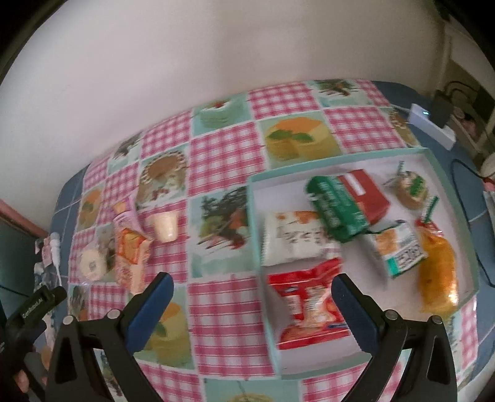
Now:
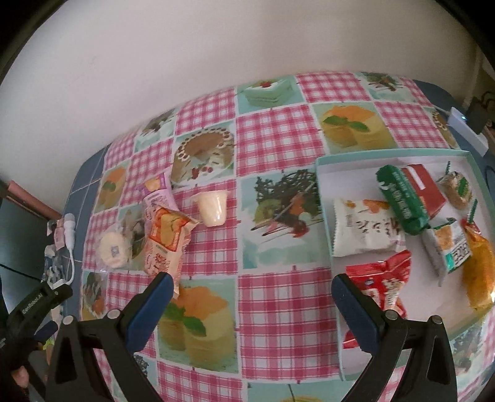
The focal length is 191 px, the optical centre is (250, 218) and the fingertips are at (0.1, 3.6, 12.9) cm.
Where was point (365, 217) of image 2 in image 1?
[295, 228]
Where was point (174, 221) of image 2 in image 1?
[134, 240]
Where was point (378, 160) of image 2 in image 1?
[317, 170]
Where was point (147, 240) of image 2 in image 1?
[116, 256]
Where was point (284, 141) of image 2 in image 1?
[229, 160]
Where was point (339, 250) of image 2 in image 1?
[269, 259]
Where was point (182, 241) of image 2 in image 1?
[142, 256]
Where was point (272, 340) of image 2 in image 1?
[219, 340]
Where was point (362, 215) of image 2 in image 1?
[291, 226]
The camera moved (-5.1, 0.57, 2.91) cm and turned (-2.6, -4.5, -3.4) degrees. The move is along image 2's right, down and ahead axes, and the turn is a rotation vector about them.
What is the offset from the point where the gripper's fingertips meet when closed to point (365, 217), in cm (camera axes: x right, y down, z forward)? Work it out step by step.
Match in image 1: (295, 228)
Lens distortion: too large to triangulate
Depth: about 16.1 cm
Right of the camera: about 11.1 cm
Down from the camera: about 0.0 cm
Offset = (right, down, depth) - fingertips = (11.1, 0.0, 16.1) - (0.1, 3.6, 12.9) = (11.0, -3.6, 3.2) cm
Would the fingertips close on that exact spot? no
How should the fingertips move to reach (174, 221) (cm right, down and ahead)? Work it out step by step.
Match in image 1: (134, 240)
Lens distortion: too large to triangulate
Depth: about 18.9 cm
Right of the camera: about -8.0 cm
Down from the camera: about 0.4 cm
Offset = (right, down, depth) - fingertips = (-8.0, 0.4, 18.9) - (0.1, 3.6, 12.9) = (-8.1, -3.2, 6.0) cm
Would the fingertips close on that exact spot? no
